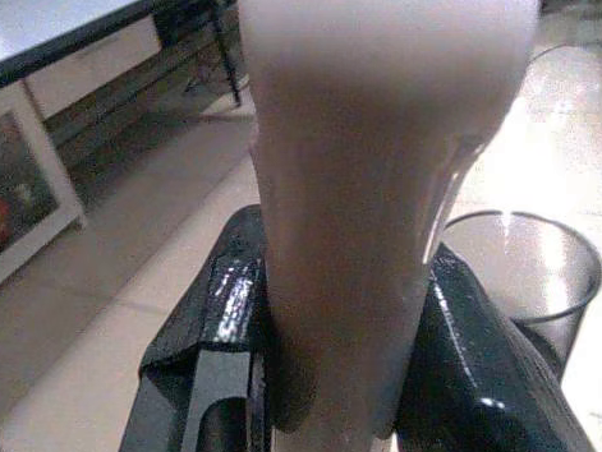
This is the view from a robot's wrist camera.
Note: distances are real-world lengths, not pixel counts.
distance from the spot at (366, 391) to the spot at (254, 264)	0.02 metres
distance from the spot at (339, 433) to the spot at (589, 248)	0.78 metres
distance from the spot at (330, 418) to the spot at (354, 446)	0.01 metres
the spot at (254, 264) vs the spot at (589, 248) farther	the spot at (589, 248)
